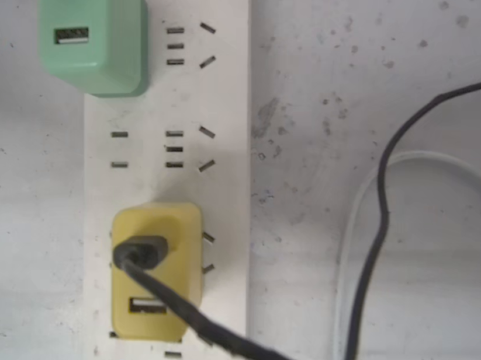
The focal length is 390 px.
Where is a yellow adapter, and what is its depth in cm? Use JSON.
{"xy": [173, 221], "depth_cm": 13.0}
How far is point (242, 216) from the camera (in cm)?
16.8
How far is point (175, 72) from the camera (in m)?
0.171
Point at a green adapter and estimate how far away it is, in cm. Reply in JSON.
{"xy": [91, 14], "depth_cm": 13.1}
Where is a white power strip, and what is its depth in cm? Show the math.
Position in the image: (165, 141)
Edge pixels: (85, 149), (249, 149)
Size in pixels = 249 - 85 = 164 px
Real size ≈ 7.4 cm
Distance = focal length × real size / size in pixels = 390 × 7.4 / 164 = 17.6 cm
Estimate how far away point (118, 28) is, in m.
0.139
